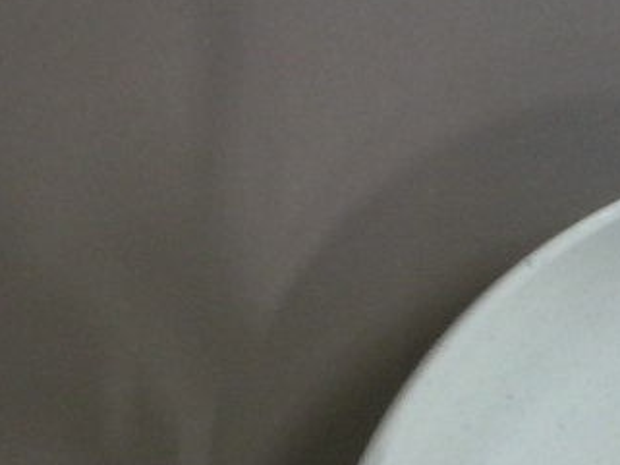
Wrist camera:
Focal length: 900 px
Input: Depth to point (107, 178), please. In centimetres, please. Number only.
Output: 17.1
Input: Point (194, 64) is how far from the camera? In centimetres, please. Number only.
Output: 17.5
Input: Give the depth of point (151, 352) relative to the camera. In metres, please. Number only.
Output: 0.174
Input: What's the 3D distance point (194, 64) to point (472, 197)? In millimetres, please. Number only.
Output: 65
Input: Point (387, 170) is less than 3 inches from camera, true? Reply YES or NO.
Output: NO
